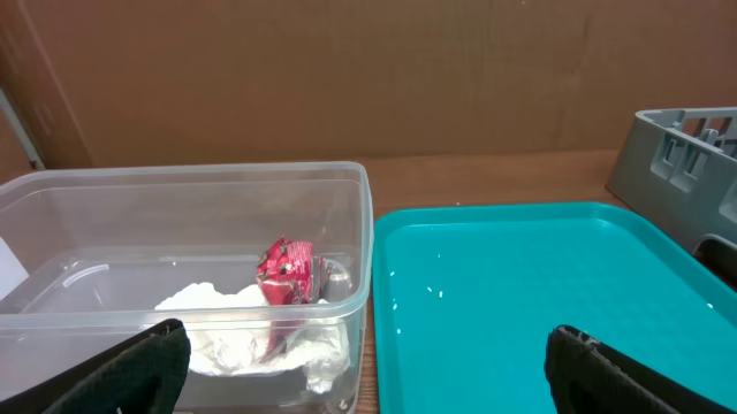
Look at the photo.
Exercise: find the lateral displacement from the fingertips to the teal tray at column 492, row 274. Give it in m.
right: 0.117
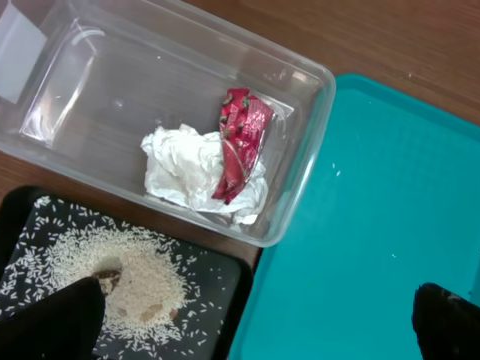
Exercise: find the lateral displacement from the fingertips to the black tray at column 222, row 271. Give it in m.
left: 0.044
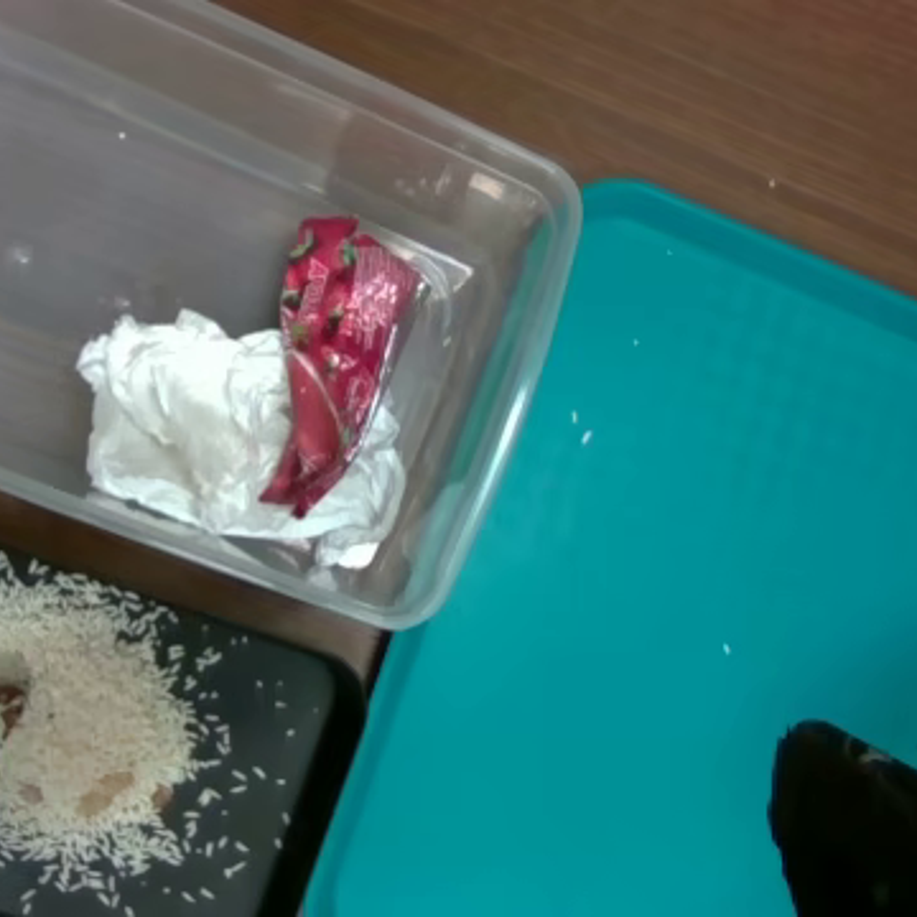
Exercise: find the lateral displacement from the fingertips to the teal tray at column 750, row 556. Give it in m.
right: 0.187
